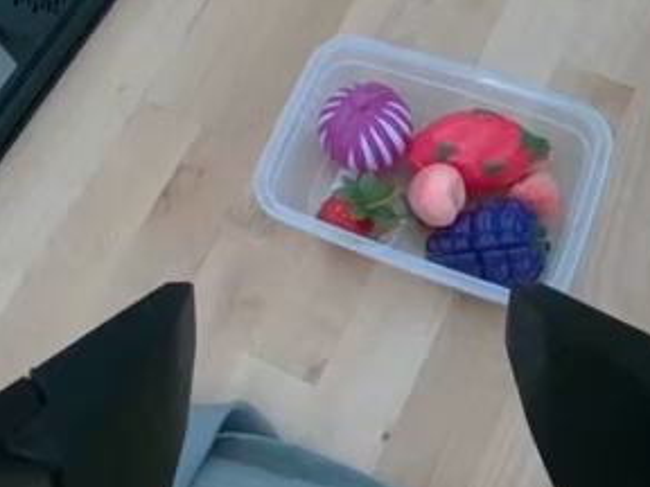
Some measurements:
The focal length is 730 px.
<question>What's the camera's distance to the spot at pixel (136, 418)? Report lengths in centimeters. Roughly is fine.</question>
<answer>8 centimeters from the camera.</answer>
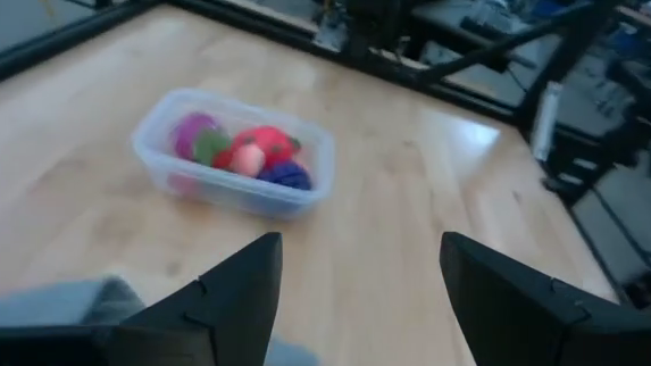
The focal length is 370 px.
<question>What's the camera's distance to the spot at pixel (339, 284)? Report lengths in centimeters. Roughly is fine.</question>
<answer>32 centimeters from the camera.</answer>
